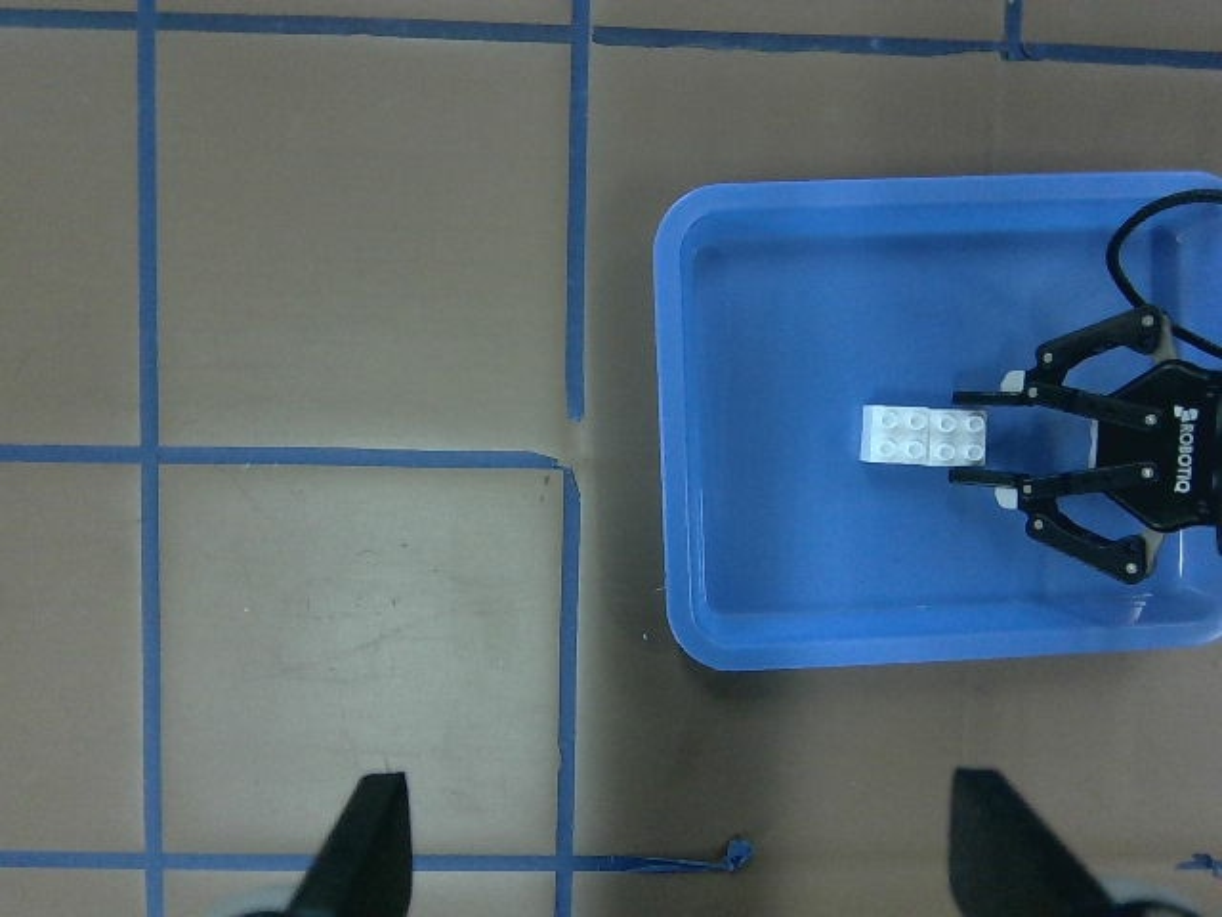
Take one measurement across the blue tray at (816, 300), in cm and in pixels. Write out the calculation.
Physical span ≈ 26.3 cm
Edge pixels: (937, 180), (949, 657)
Apparent span = √((949 − 937)² + (657 − 180)²) = 477 px
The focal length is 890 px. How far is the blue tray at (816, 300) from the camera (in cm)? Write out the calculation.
Depth = focal length × physical span / apparent span = 890 × 26.3 / 477 = 49.1 cm
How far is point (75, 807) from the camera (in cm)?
51.7
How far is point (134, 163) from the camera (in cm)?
49.5
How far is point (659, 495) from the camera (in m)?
0.516
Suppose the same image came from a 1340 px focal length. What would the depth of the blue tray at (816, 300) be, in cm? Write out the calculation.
Depth = focal length × physical span / apparent span = 1340 × 26.3 / 477 = 73.9 cm
